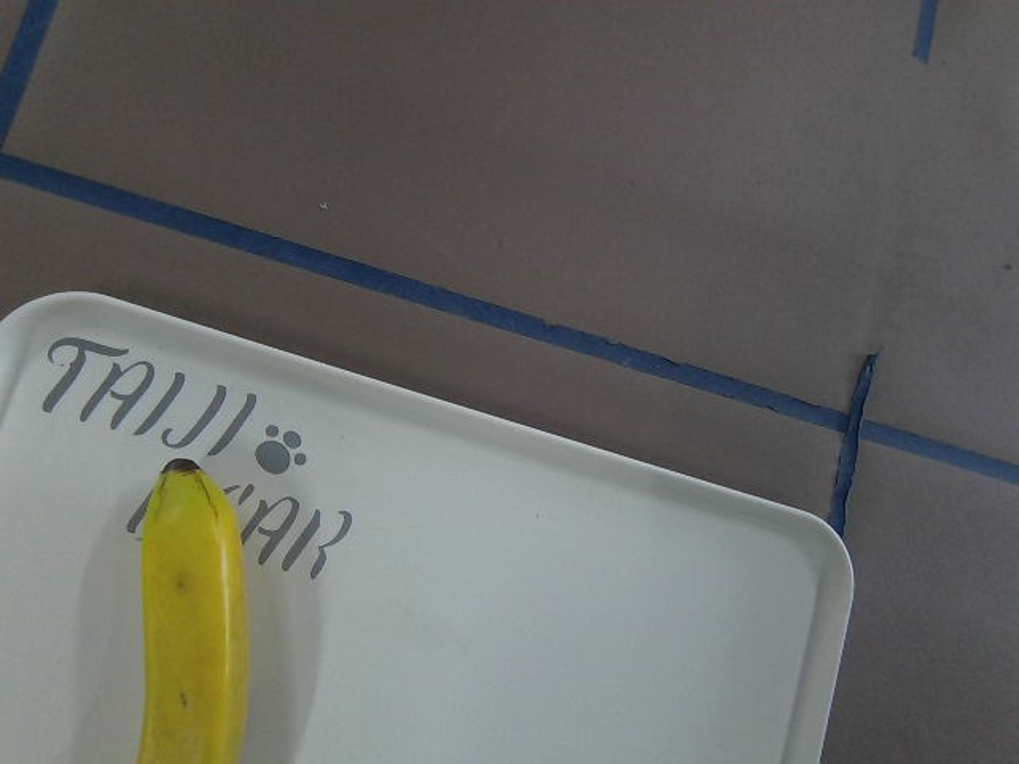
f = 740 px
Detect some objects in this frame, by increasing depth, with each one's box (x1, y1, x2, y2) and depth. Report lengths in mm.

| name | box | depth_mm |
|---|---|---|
| yellow banana | [137, 460, 248, 764] | 257 |
| white tray | [0, 293, 852, 764] | 312 |

